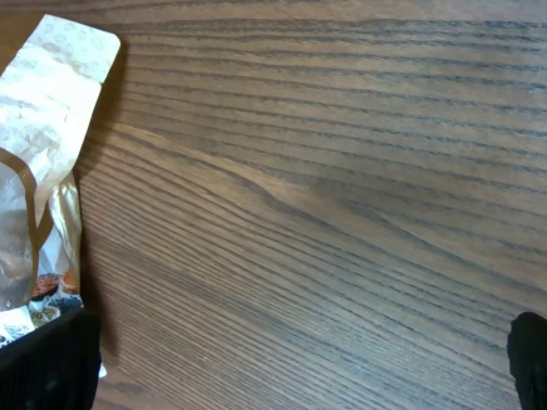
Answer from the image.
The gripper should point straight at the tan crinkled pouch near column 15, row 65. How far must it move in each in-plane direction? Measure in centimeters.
left by 15.2 and up by 4.0
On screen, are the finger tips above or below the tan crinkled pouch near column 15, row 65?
below
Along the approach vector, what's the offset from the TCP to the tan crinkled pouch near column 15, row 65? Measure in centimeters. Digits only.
13.6
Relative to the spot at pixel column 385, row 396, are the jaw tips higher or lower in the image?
higher
